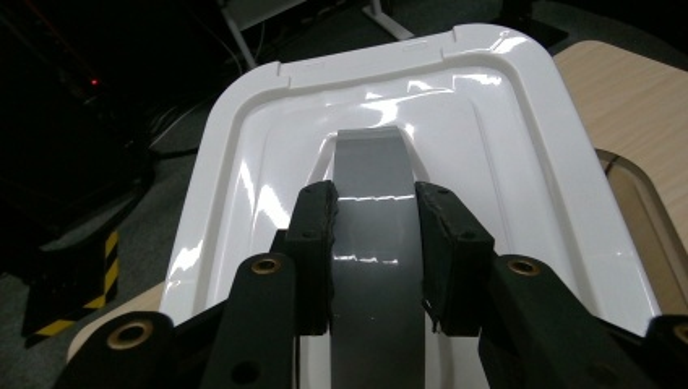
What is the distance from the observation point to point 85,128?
1.295 m

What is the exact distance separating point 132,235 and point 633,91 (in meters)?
1.612

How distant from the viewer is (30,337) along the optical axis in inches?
48.04

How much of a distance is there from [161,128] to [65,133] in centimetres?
64.0

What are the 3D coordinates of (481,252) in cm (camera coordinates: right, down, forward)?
(2.8, 1.2, 7.1)

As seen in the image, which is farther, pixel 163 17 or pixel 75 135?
pixel 163 17

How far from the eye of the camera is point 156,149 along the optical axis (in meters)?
1.768

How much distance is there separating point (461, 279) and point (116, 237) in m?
1.700

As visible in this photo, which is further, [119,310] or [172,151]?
[172,151]

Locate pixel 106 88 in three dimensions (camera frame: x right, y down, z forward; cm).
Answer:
(-115.5, -51.8, 169.7)

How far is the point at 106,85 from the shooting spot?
1694 mm

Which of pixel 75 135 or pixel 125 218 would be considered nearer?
pixel 75 135

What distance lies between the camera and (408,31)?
1.765 meters

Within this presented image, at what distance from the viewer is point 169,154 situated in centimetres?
169.0

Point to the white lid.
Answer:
[505,122]

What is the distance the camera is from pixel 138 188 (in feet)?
5.146

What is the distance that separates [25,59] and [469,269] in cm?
148.3

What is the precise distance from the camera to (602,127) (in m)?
0.409
